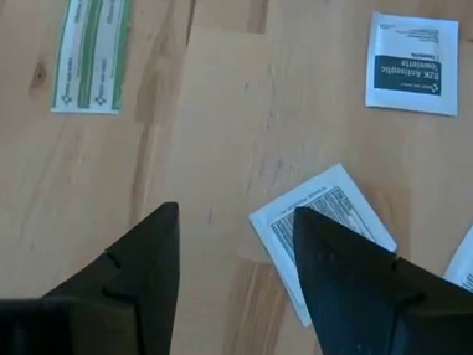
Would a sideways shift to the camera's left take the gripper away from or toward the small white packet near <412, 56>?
Away from.

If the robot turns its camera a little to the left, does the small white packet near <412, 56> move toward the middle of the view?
No.

